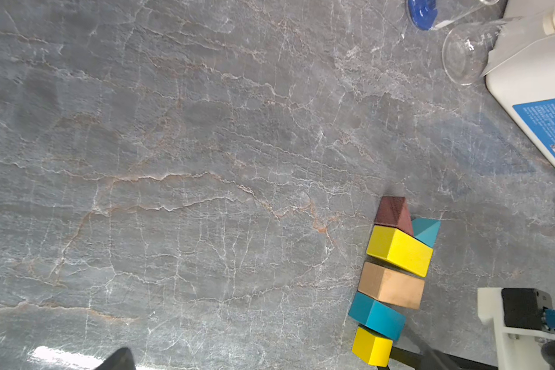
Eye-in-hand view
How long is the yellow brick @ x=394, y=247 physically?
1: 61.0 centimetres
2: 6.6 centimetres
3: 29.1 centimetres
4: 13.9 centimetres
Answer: 2
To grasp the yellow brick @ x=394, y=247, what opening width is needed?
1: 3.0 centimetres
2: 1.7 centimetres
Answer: 1
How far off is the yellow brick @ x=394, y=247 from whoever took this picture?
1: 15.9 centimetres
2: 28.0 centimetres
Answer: 2
